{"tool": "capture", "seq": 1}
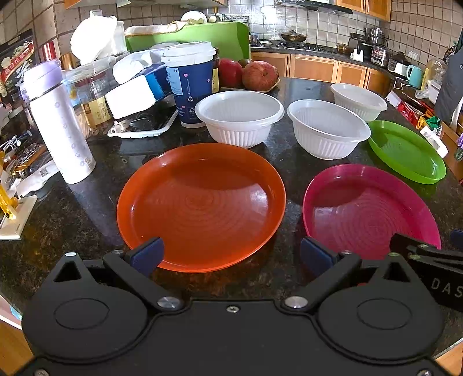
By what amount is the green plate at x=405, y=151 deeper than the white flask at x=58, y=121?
Around 10.8 centimetres, I think.
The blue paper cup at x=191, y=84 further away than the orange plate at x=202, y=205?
yes
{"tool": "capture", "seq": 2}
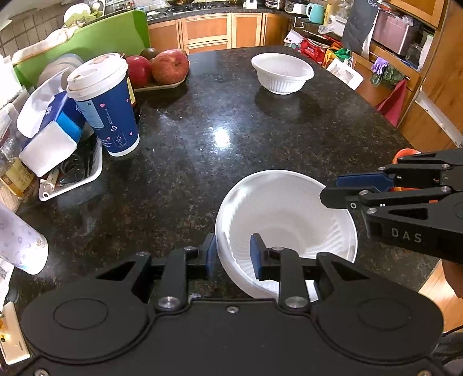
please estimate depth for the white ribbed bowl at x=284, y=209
That's 20.4 centimetres.
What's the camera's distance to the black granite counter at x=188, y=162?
Looks like 30.7 centimetres.
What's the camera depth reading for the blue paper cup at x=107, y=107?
23.1 centimetres or so.
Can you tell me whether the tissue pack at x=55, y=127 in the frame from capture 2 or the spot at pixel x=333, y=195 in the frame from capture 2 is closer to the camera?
I'd say the spot at pixel x=333, y=195 in the frame from capture 2.
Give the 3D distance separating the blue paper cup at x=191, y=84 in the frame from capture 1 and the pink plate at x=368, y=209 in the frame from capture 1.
My estimate is 31.5 centimetres.
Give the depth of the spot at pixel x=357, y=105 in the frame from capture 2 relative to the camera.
The camera is 42.6 centimetres from the spot at pixel x=357, y=105 in the frame from capture 2.
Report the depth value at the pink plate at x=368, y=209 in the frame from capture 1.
The pink plate at x=368, y=209 in the frame from capture 1 sits about 23.0 centimetres away.
